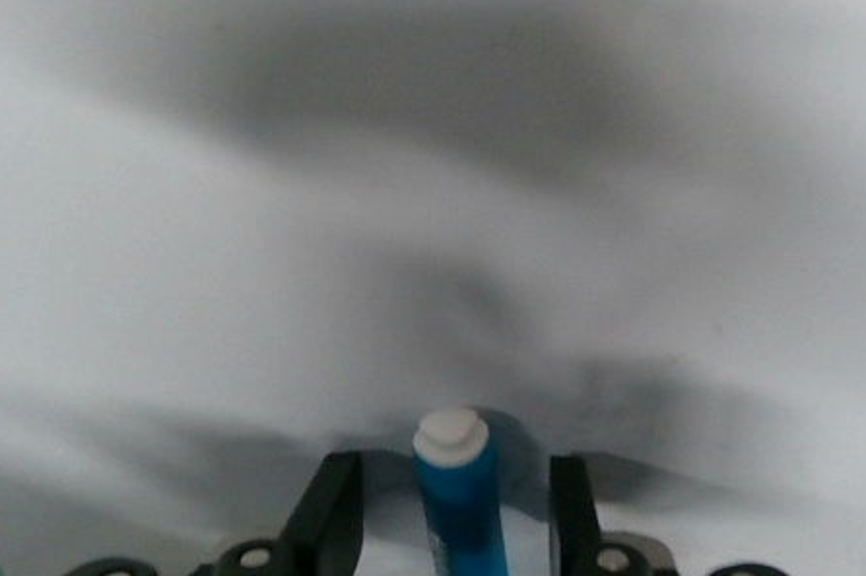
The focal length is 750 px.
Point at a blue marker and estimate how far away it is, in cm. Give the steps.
Pixel: (465, 547)
Opposite edges: (433, 554), (503, 546)
Apparent size = √((503 − 433)² + (554 − 546)²) = 70 px
Real size ≈ 1.4 cm
Depth = focal length × real size / apparent size = 750 × 1.4 / 70 = 15.0 cm
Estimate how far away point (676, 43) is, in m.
0.13
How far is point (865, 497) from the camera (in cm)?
16.7
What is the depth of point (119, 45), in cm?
13.3
